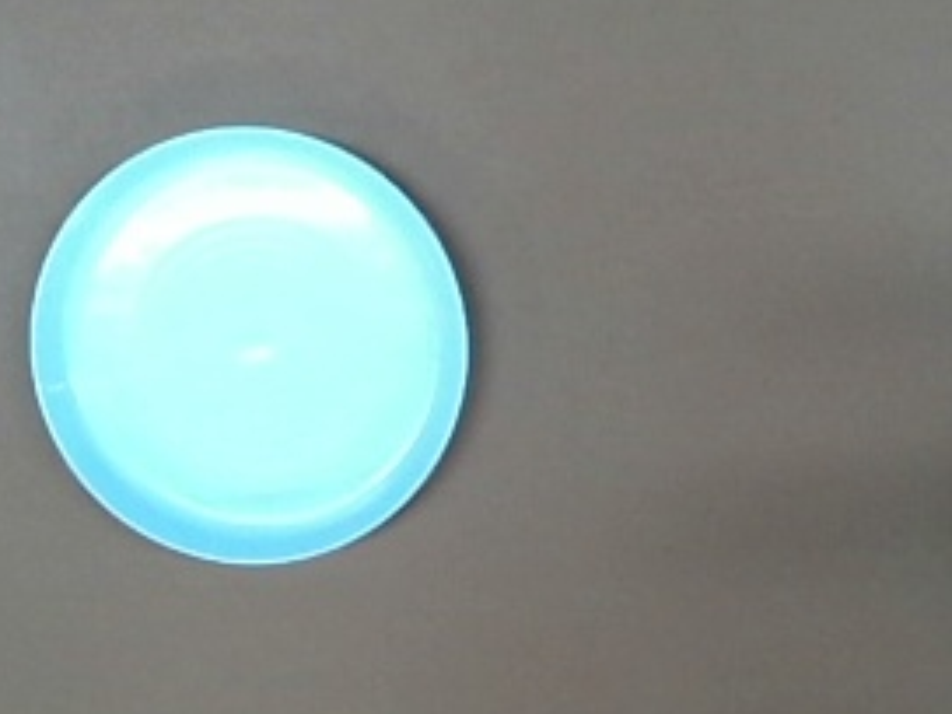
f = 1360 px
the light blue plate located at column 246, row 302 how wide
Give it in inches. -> approximately 7.3 inches
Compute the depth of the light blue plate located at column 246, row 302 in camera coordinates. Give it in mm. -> approximately 584 millimetres
